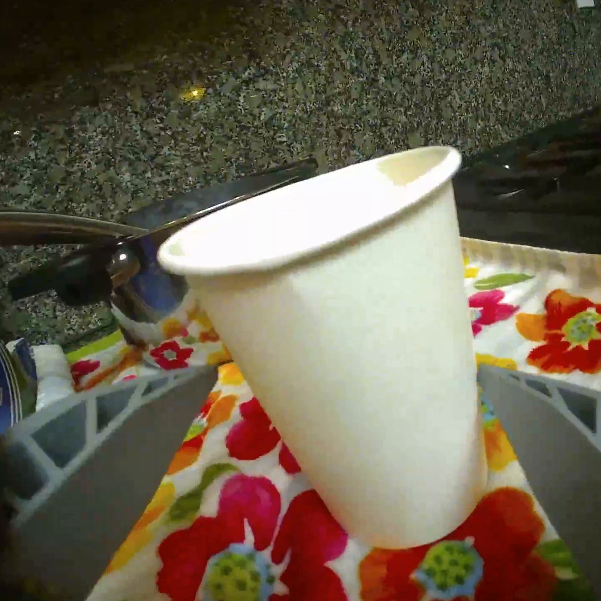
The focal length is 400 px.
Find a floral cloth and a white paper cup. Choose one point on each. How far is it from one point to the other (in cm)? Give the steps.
Floral cloth: pixel (237, 573), depth ~ 11.9 cm
White paper cup: pixel (326, 281), depth ~ 7.5 cm
Difference in the image plane ~ 10.3 cm
Depth difference = 11.9 - 7.5 = 4.4 cm
Straight-line distance = sqrt(difference in the image plane**2 + depth difference**2) = sqrt(10.3**2 + 4.4**2) = 11.2 cm
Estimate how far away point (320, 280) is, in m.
0.07
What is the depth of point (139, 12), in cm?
43.8
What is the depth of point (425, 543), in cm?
11.7
